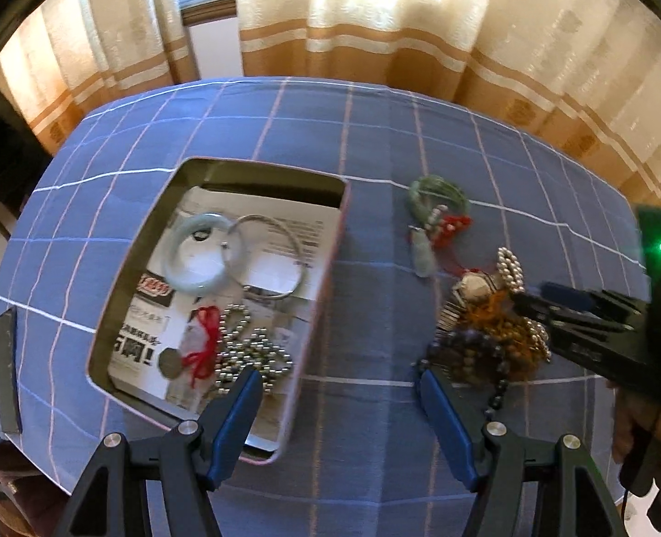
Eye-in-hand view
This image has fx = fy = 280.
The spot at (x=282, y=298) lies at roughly 21.0 centimeters from the camera.
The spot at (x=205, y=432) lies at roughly 6.9 centimeters from the camera.
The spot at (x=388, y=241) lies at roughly 23.7 centimeters from the camera.
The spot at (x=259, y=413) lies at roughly 17.1 centimeters from the camera.
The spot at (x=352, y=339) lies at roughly 20.0 centimeters from the camera.
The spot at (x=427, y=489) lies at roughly 15.1 centimeters from the camera.
